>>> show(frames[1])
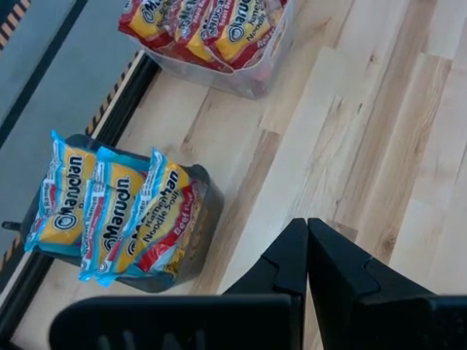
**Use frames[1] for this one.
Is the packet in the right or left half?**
Left.

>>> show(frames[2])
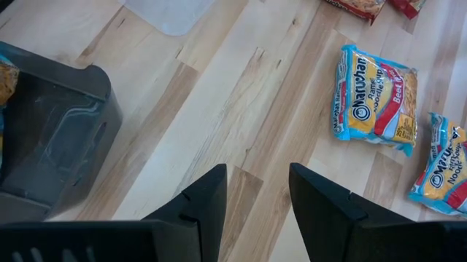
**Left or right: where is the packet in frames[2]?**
Right.

